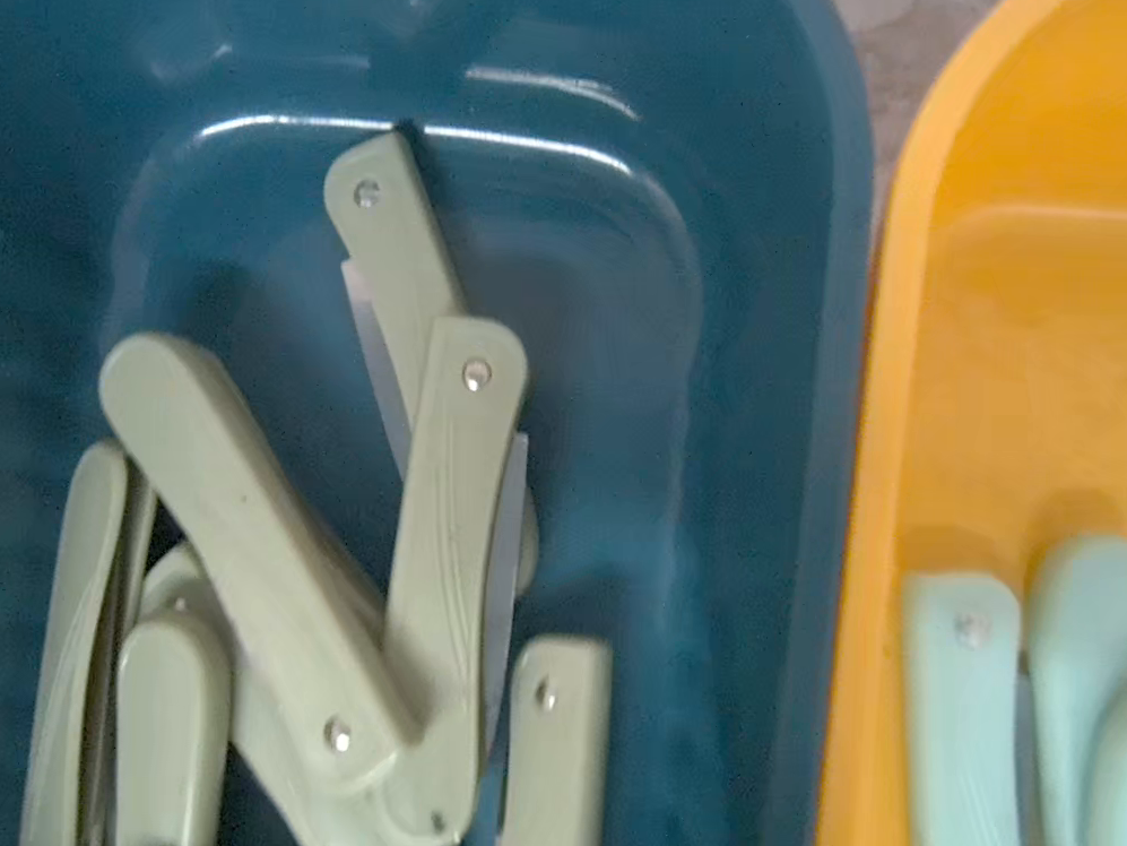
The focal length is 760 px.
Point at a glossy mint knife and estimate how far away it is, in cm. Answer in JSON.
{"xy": [176, 413], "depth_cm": 15.1}
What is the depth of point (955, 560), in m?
0.16
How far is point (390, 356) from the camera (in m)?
0.16
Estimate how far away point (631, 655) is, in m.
0.16
